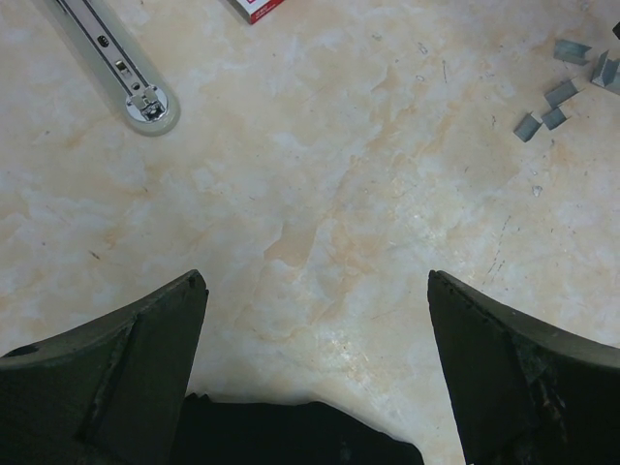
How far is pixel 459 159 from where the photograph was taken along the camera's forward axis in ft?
0.969

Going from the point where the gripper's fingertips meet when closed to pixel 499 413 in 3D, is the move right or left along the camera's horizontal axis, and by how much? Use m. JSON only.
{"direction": "right", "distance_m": 0.043}

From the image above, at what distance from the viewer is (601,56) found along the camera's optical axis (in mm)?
319

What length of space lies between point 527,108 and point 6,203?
1.294ft

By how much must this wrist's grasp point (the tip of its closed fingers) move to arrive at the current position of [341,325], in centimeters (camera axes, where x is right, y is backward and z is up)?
(1.8, -12.4, -4.7)

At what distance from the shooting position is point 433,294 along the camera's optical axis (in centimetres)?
14.1

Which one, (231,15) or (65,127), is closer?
(65,127)

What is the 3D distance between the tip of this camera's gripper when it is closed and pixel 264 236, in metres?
0.129

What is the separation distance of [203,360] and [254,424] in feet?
0.178

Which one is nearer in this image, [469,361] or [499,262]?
[469,361]

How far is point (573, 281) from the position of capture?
298mm

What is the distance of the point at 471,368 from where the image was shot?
0.348 feet

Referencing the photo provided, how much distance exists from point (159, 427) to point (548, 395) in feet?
0.323

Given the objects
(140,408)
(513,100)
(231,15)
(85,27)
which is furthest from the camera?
(513,100)

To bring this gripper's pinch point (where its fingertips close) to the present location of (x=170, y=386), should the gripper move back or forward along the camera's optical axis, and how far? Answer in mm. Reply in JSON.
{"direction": "back", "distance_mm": 35}

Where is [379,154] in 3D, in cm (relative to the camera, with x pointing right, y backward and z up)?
(4.9, -28.8, 6.0)

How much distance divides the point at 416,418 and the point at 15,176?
0.327 metres

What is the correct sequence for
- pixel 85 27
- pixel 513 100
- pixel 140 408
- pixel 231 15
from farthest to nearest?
pixel 513 100 > pixel 231 15 > pixel 85 27 > pixel 140 408

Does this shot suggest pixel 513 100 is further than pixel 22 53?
Yes

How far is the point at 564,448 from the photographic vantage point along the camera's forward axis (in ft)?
0.227

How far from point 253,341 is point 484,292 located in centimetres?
17.8

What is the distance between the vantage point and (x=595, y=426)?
60 millimetres

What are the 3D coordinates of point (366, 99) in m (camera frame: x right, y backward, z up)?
(0.040, -0.290, 0.103)

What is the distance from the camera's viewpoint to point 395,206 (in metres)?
0.286

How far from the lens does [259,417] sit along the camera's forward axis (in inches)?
9.64

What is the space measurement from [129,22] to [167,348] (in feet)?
0.865

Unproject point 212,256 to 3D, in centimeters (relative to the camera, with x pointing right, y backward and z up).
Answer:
(-7.2, -26.6, -1.6)
